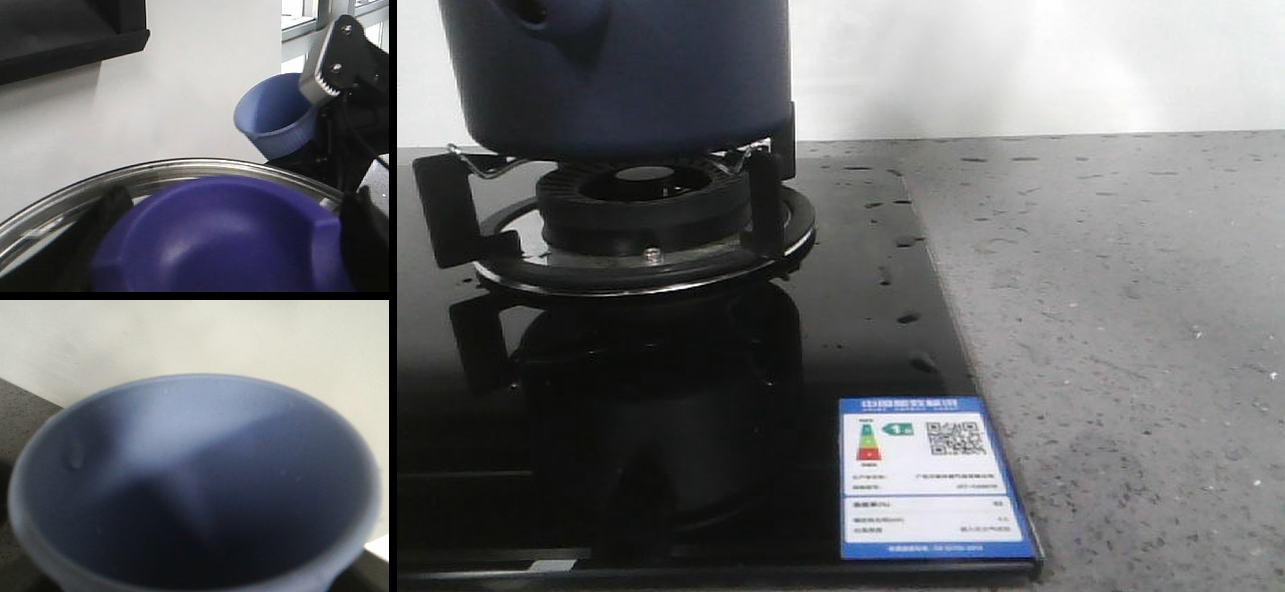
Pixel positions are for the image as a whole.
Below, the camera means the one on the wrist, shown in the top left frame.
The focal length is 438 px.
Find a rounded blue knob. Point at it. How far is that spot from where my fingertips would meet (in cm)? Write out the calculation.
Where the fingertips would meet: pixel (237, 220), depth ≈ 11.6 cm
Rounded blue knob: pixel (221, 248), depth ≈ 10.4 cm
Forward = object depth - fingertip depth = 10.4 - 11.6 = -1.2 cm
Right of the fingertips ≈ -0.4 cm
Down from the fingertips ≈ 0.3 cm
Total distance = √(forward² + right² + down²) = √((-1.2)² + (-0.4)² + 0.3²) = 1.3 cm
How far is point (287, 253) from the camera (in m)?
0.103
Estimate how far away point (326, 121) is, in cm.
32.2
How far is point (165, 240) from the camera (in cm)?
10.1
